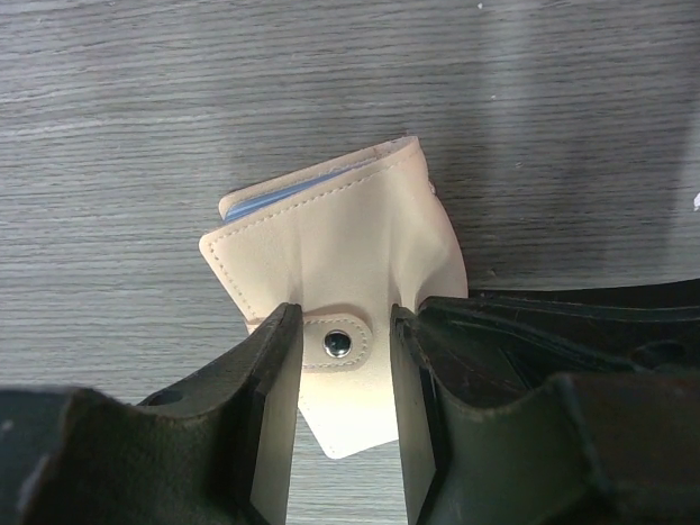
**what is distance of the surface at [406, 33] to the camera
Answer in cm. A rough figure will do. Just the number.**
13

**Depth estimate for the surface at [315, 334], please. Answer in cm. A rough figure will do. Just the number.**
15

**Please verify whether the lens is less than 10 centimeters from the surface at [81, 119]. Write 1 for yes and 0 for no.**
0

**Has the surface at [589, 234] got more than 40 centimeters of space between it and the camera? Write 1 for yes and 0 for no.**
0

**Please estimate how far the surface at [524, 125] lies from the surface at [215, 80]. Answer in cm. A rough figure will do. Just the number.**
10

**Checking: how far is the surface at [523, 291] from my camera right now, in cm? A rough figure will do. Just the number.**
14

